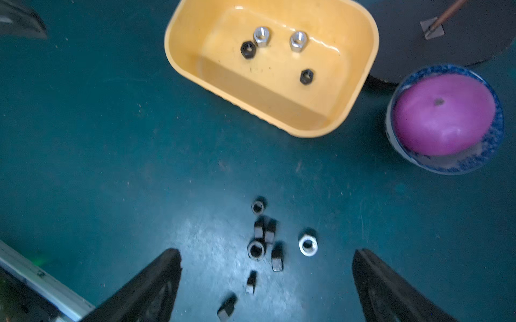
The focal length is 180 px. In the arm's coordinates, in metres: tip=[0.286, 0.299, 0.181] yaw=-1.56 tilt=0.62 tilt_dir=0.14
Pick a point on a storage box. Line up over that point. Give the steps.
Storage box: pixel (265, 94)
Going straight down, the gripper lands at: (273, 213)
Gap right in the image ~ -0.012 m
Gap up in the image ~ 0.169 m
Image right, in the arm's axes = (cos(yaw), sin(yaw)) = (cos(-1.56), sin(-1.56)) = (0.011, -1.000)
Image up, in the arm's axes = (-sin(yaw), cos(yaw)) = (1.000, 0.011)
Move = gap right * image right + gap up * image up = -0.012 * (0.011, -1.000) + 0.169 * (1.000, 0.011) = (0.169, 0.014) m
Target = tip + move = (0.286, 0.299) + (0.169, 0.014) = (0.455, 0.313) m
Length of the move = sqrt(0.169**2 + 0.014**2) = 0.170 m
Lined up to begin with (within 0.02 m)? 0.170 >= 0.02, so no
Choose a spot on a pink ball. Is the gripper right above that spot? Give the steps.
Pink ball: pixel (441, 116)
Going straight down, the gripper lands at: (273, 213)
Gap right in the image ~ 0.173 m
Gap up in the image ~ 0.104 m
Image right, in the arm's axes = (cos(yaw), sin(yaw)) = (cos(-1.56), sin(-1.56)) = (0.011, -1.000)
Image up, in the arm's axes = (-sin(yaw), cos(yaw)) = (1.000, 0.011)
Move = gap right * image right + gap up * image up = 0.173 * (0.011, -1.000) + 0.104 * (1.000, 0.011) = (0.106, -0.172) m
Target = tip + move = (0.286, 0.299) + (0.106, -0.172) = (0.392, 0.127) m
Length of the move = sqrt(0.106**2 + (-0.172)**2) = 0.202 m
Lined up (within 0.02 m)? 0.202 >= 0.02, so no
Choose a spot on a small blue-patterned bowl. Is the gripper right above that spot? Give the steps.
Small blue-patterned bowl: pixel (447, 167)
Going straight down, the gripper lands at: (273, 213)
Gap right in the image ~ 0.198 m
Gap up in the image ~ 0.058 m
Image right, in the arm's axes = (cos(yaw), sin(yaw)) = (cos(-1.56), sin(-1.56)) = (0.011, -1.000)
Image up, in the arm's axes = (-sin(yaw), cos(yaw)) = (1.000, 0.011)
Move = gap right * image right + gap up * image up = 0.198 * (0.011, -1.000) + 0.058 * (1.000, 0.011) = (0.060, -0.197) m
Target = tip + move = (0.286, 0.299) + (0.060, -0.197) = (0.346, 0.102) m
Length of the move = sqrt(0.060**2 + (-0.197)**2) = 0.206 m
Lined up (within 0.02 m)? 0.206 >= 0.02, so no
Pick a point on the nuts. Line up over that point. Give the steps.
Nuts: pixel (262, 36)
Going straight down, the gripper lands at: (273, 213)
Gap right in the image ~ -0.018 m
Gap up in the image ~ 0.257 m
Image right, in the arm's axes = (cos(yaw), sin(yaw)) = (cos(-1.56), sin(-1.56)) = (0.011, -1.000)
Image up, in the arm's axes = (-sin(yaw), cos(yaw)) = (1.000, 0.011)
Move = gap right * image right + gap up * image up = -0.018 * (0.011, -1.000) + 0.257 * (1.000, 0.011) = (0.257, 0.021) m
Target = tip + move = (0.286, 0.299) + (0.257, 0.021) = (0.543, 0.320) m
Length of the move = sqrt(0.257**2 + 0.021**2) = 0.258 m
Lined up to begin with (within 0.02 m)? 0.258 >= 0.02, so no
